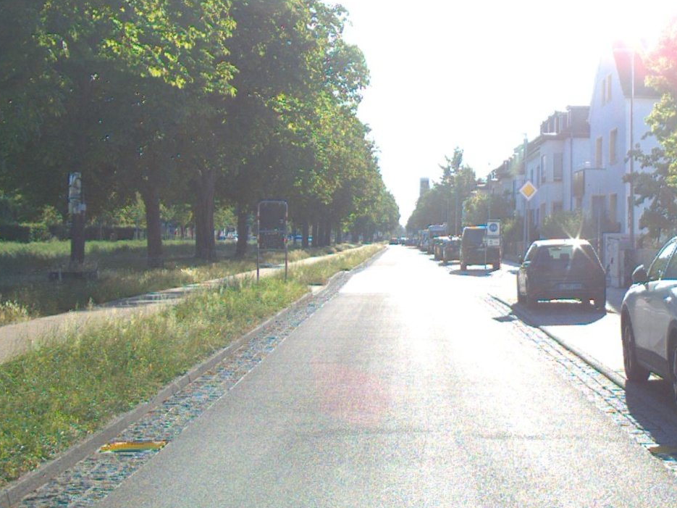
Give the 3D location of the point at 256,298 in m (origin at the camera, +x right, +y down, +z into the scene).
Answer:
(-1.69, 0.88, 24.60)

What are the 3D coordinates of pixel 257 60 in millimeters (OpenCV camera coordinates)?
(-2505, -5742, 36607)

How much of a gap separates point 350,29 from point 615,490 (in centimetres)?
4115

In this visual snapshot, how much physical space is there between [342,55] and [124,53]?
2335 centimetres

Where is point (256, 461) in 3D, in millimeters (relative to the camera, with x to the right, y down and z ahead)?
(-582, 1423, 8501)

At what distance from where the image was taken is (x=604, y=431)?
986cm

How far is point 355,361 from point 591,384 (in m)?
3.12

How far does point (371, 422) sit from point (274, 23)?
28.2 m

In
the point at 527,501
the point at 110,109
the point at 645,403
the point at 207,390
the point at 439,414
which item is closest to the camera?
the point at 527,501

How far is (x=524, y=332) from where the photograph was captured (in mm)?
19649

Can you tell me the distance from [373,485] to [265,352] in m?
8.71

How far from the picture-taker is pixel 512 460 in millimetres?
8424

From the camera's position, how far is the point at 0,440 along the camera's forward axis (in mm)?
8546

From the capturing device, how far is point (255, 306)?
864 inches

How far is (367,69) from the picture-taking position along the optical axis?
4681 cm

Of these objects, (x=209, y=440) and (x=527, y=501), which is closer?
(x=527, y=501)

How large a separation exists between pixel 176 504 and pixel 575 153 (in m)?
65.8

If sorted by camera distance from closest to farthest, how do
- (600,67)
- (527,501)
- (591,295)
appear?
(527,501)
(591,295)
(600,67)

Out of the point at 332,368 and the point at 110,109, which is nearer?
the point at 332,368

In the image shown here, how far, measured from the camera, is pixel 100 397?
10321mm

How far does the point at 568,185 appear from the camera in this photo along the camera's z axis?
70.7m

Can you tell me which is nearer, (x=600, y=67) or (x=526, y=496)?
(x=526, y=496)

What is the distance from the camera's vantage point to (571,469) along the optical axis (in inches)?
317
